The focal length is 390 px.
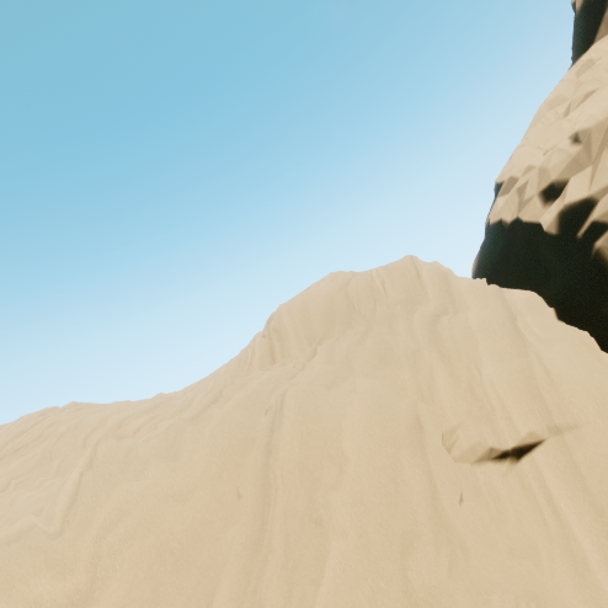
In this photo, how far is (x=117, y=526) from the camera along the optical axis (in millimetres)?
7357

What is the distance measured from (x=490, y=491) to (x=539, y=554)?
1479 mm

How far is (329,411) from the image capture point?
9537mm

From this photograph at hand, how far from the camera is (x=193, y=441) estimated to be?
31.4 ft

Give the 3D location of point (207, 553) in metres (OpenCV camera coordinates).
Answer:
(-1.91, 4.86, 7.59)

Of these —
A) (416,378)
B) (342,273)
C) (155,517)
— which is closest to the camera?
(155,517)

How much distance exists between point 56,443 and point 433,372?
562 inches

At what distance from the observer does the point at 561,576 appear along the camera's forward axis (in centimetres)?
893

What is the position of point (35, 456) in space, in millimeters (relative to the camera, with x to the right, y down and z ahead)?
(-11052, 6233, 15314)

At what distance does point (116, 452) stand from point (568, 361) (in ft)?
39.3

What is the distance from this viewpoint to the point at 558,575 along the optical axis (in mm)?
8951

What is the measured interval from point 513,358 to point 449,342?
1.74 m

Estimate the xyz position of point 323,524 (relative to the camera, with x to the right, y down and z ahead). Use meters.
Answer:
(0.32, 4.16, 7.52)

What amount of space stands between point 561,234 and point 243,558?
1464 cm

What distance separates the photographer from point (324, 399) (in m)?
9.89

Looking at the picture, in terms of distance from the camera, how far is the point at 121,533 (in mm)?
7266

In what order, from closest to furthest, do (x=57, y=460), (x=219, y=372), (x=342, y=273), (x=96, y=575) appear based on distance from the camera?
1. (x=96, y=575)
2. (x=57, y=460)
3. (x=219, y=372)
4. (x=342, y=273)

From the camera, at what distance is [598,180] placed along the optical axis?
45.1ft

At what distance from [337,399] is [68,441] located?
11.6 metres

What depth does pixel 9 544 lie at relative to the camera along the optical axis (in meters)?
6.34

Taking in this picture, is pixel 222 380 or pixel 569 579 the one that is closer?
pixel 569 579

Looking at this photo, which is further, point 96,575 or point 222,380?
point 222,380

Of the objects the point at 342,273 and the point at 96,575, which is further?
the point at 342,273
